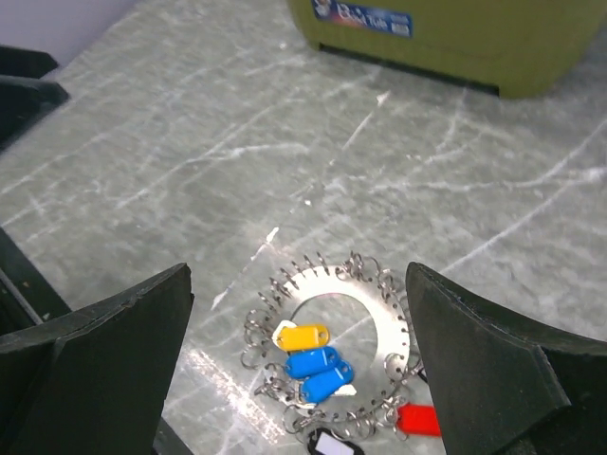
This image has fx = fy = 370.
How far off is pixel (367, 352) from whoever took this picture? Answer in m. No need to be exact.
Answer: From where the picture was taken, pixel (367, 352) is about 0.34 m away.
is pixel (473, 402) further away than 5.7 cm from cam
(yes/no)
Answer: Yes
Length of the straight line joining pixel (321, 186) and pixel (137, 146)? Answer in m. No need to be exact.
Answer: The vector from pixel (321, 186) to pixel (137, 146) has a length of 0.27 m.
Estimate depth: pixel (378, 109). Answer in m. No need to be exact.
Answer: Pixel (378, 109) sits 0.44 m from the camera.
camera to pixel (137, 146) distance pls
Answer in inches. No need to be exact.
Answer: The distance between the lens and pixel (137, 146) is 20 in.
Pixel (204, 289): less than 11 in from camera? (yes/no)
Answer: No
